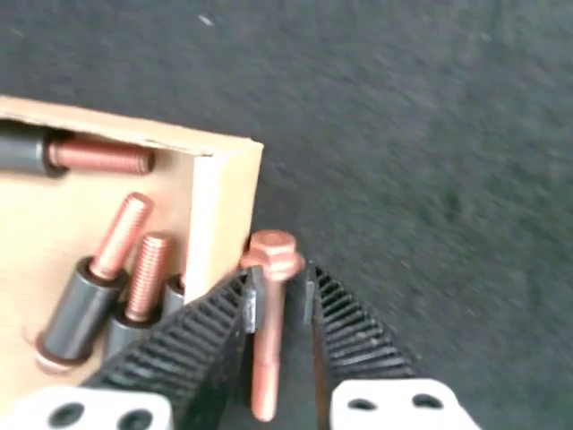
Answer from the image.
* **the surface at (286, 92) z-depth:** 13 cm
* **sensor-to-surface at (295, 296) distance:** 16 cm
* **the copper bolt near (266, 359) depth value:** 14 cm
